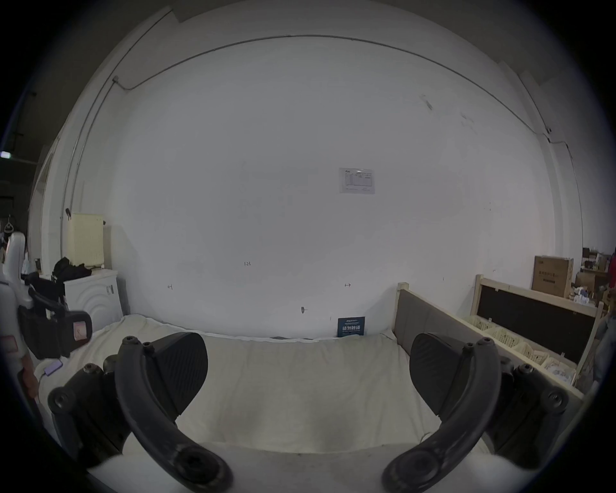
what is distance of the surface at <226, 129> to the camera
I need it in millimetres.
1019 mm
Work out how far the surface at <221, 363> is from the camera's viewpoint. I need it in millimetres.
698 mm
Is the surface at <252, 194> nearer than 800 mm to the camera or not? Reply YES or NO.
NO
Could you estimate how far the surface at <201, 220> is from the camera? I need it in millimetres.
1047 mm
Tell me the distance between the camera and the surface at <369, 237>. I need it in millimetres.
1059 mm
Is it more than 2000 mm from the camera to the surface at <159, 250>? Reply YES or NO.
NO
